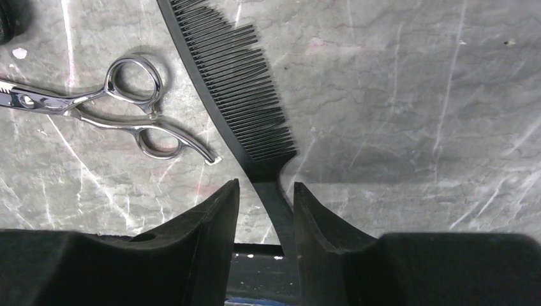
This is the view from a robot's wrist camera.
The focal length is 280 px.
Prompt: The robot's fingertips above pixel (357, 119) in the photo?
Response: no

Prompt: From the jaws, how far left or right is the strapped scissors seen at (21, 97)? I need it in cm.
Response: left by 12.9 cm

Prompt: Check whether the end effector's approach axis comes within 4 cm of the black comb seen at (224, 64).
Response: no

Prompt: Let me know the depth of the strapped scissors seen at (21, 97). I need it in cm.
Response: around 14.6 cm

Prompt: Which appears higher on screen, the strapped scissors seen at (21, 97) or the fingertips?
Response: the strapped scissors seen at (21, 97)

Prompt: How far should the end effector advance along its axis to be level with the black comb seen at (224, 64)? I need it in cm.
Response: around 3.0 cm

